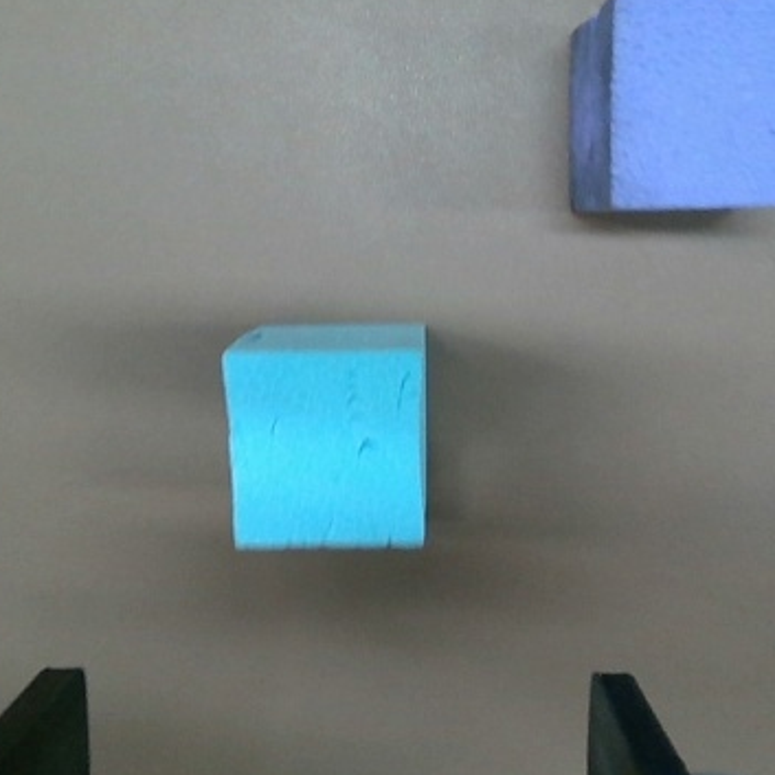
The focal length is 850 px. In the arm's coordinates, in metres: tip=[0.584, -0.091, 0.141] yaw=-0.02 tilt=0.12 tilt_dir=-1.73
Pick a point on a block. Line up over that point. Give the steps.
Block: pixel (326, 435)
Where the gripper would land: (365, 514)
Error right in the image ≈ -0.010 m
Error up in the image ≈ 0.025 m
Image right, in the arm's axes = (cos(yaw), sin(yaw)) = (cos(-0.02), sin(-0.02)) = (1.000, -0.020)
Image up, in the arm's axes = (-sin(yaw), cos(yaw)) = (0.020, 1.000)
Move = error right × image right + error up × image up = -0.010 × (1.000, -0.020) + 0.025 × (0.020, 1.000) = (-0.009, 0.025) m
Target = tip + move = (0.584, -0.091) + (-0.009, 0.025) = (0.575, -0.066) m
Length of the move = √((-0.009)² + 0.025²) = 0.027 m
Lined up already (within 0.02 m)? 0.027 ≥ 0.02, so no
